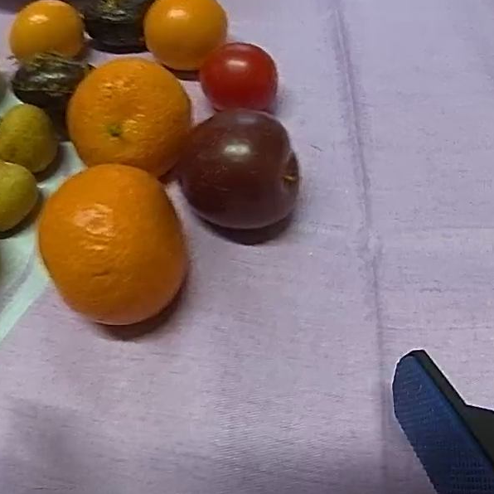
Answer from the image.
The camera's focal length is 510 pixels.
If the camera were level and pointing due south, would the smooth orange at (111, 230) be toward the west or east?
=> east
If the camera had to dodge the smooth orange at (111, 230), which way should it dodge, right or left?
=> right
